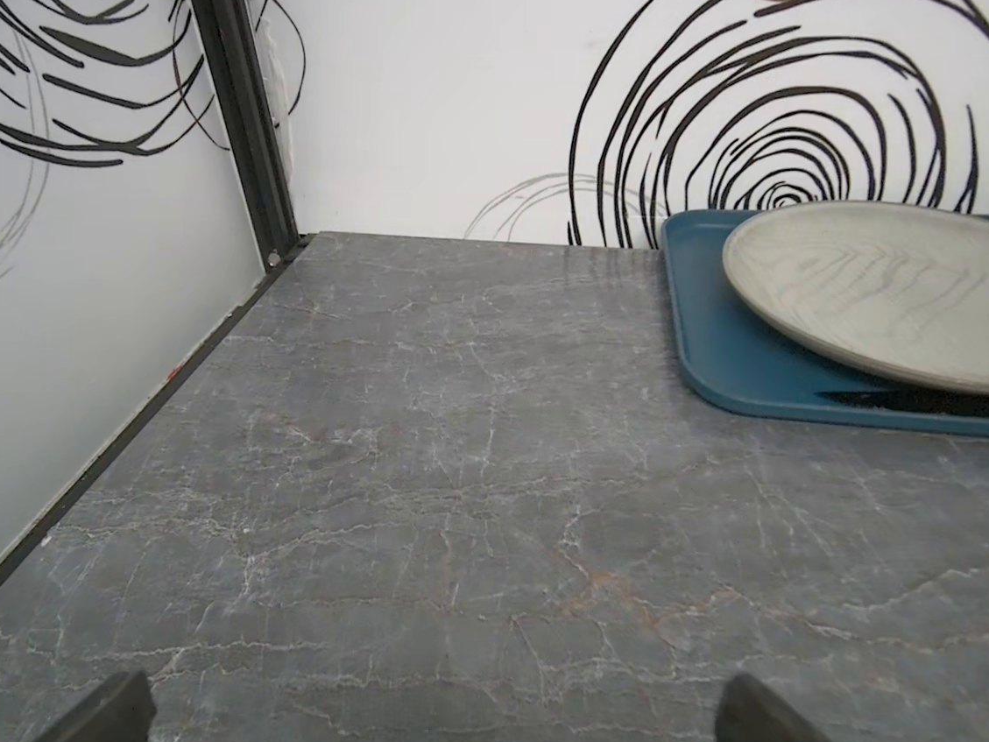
In the left-right direction, how far is the dark blue tray at pixel (782, 375) from the fingers? No need to be exact. -> 19 centimetres to the right
Should the end effector go left or right so it's aligned with the round grey plate at pixel (936, 293)? -> Right
What is the depth gap between the gripper fingertips and the round grey plate at pixel (936, 293), along the approach direction only? No need to be exact. -> Approx. 27 centimetres
How much more must the gripper move forward for its fingers to be level with the dark blue tray at pixel (782, 375)? No need to be exact. -> Approx. 22 centimetres
